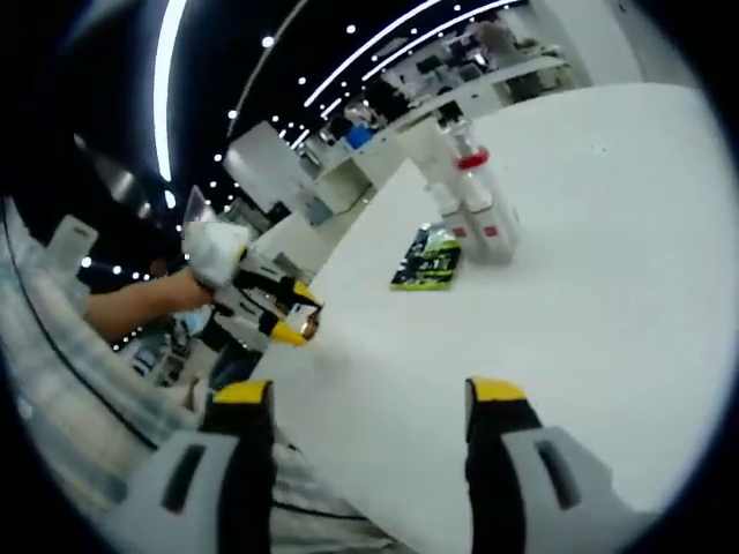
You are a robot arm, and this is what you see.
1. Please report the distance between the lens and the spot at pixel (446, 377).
~22.1 centimetres.
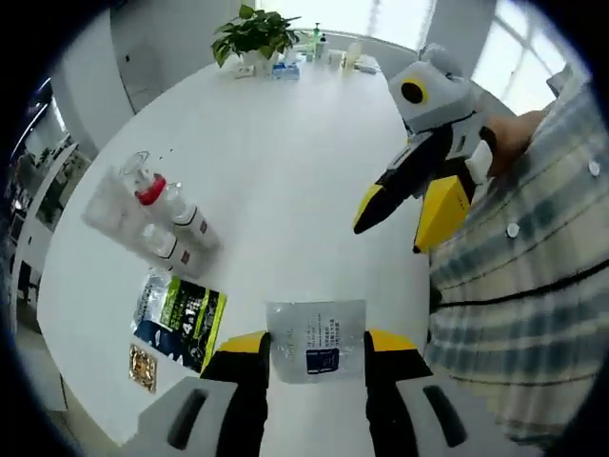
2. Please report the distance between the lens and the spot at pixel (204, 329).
~21.6 centimetres.
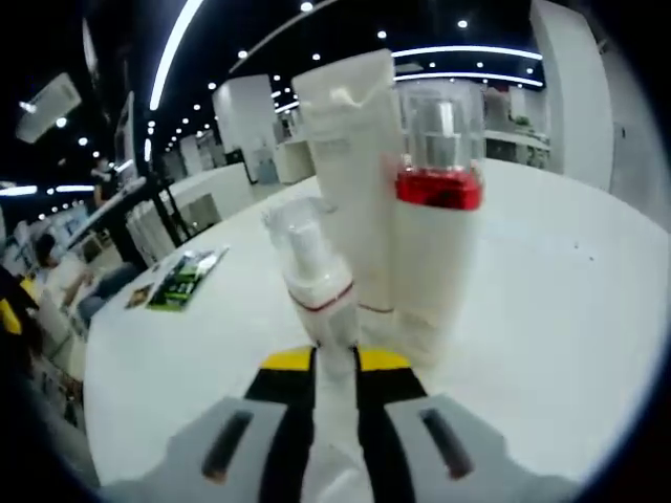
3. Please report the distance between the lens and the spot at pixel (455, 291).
~9.1 centimetres.
